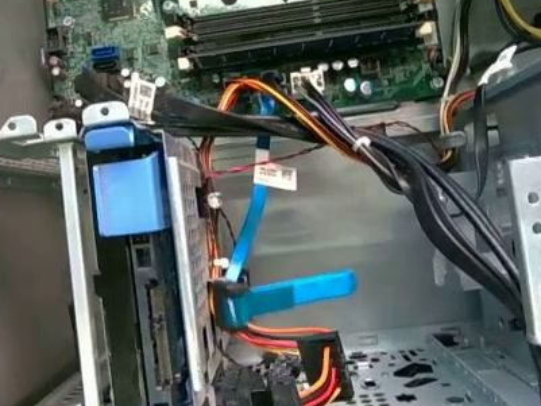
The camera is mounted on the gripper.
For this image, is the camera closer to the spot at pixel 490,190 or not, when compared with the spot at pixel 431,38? Yes
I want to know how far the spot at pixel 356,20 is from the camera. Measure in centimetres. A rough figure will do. 33 centimetres
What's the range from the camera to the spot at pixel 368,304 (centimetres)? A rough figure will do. 35 centimetres
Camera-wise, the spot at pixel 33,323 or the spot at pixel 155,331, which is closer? The spot at pixel 155,331
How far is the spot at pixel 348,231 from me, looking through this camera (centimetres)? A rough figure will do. 35 centimetres
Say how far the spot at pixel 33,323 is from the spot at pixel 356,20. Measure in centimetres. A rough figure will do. 26 centimetres
